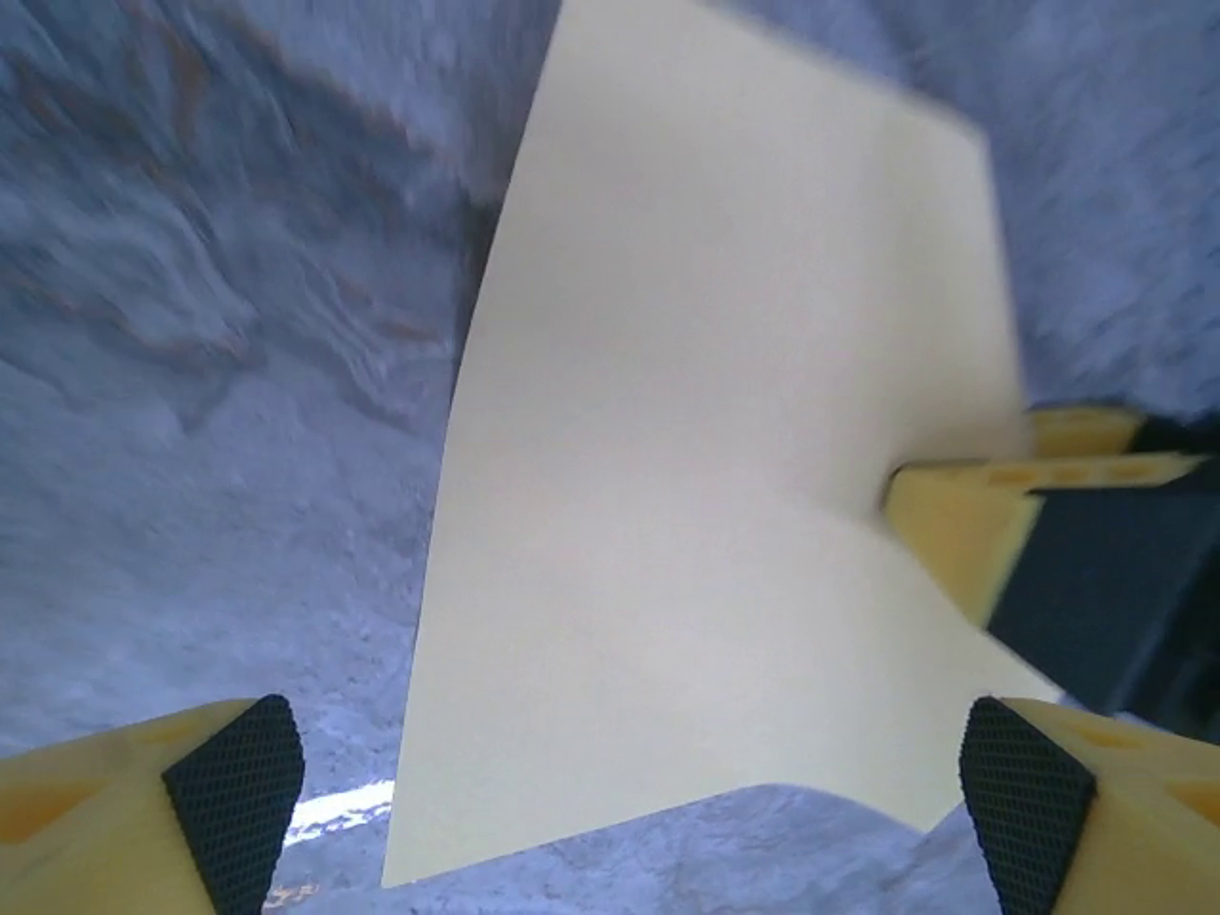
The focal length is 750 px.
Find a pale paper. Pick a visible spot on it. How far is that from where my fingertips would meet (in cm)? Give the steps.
Where the fingertips would meet: at (629, 740), depth ≈ 9.3 cm
Pale paper: at (744, 304), depth ≈ 20.1 cm
Ahead = object depth - fingertip depth = 20.1 - 9.3 = 10.8 cm
Right of the fingertips ≈ 3.2 cm
Down from the fingertips ≈ -7.6 cm
Straight-line distance = √(ahead² + right² + down²) = √(10.8² + 3.2² + (-7.6)²) = 13.6 cm
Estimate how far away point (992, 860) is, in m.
0.090
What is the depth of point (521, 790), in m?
0.172
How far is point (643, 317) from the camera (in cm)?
18.6
